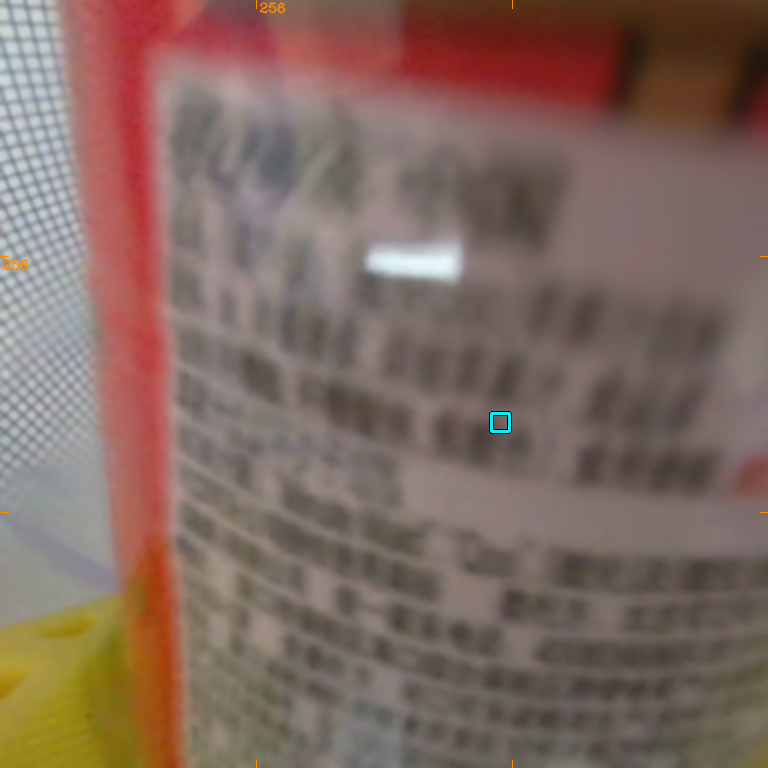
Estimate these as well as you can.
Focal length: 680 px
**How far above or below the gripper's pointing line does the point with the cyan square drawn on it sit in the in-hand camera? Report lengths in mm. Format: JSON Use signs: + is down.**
{"down_mm": -48}

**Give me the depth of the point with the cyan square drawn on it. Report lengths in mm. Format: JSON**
{"estimate_mm": 50}

